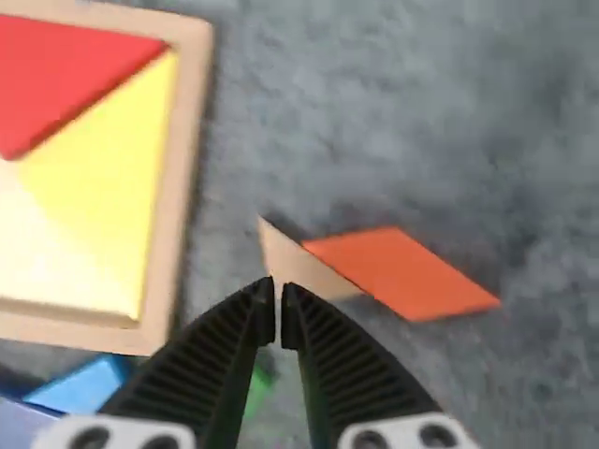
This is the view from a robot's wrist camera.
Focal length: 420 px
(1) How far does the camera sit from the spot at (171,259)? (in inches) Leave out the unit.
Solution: 5.9
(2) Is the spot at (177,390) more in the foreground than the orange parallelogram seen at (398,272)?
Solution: yes
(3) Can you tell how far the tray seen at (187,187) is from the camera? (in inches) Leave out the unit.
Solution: 5.9
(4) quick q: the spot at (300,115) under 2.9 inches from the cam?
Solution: no
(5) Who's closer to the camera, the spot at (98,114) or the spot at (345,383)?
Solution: spot at (345,383)
